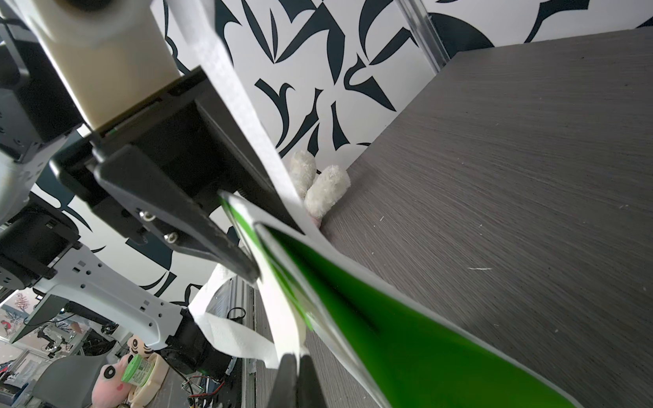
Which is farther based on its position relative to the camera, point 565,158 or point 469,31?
point 469,31

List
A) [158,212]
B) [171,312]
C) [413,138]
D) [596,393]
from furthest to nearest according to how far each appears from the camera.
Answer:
[413,138], [171,312], [596,393], [158,212]

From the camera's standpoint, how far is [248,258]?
0.366 ft

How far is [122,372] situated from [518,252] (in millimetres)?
941

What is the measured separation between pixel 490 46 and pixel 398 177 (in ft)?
1.07

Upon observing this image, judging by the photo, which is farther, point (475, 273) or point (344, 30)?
point (344, 30)

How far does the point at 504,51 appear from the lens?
53.5 centimetres

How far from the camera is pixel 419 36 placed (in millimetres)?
681

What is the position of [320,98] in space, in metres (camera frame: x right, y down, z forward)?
(-0.020, -0.249, 0.686)

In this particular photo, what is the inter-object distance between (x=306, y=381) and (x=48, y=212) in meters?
0.47

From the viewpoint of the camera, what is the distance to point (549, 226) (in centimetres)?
29.0

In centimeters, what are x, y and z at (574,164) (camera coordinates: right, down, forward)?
(26.9, -3.9, 31.5)

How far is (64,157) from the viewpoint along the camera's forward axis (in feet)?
0.38

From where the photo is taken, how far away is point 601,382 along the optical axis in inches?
7.93

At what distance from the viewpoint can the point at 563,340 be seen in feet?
0.75

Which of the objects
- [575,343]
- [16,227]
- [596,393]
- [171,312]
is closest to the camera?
[596,393]

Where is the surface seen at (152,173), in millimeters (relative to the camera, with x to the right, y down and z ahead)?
(-79, -13, 114)

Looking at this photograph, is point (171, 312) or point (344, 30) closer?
point (171, 312)

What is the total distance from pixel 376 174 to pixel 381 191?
6.4 centimetres

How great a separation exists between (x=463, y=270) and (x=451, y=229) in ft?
0.20

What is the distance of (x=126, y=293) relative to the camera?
39.0 centimetres

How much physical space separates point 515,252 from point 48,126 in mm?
439

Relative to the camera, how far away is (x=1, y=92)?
17.0 centimetres
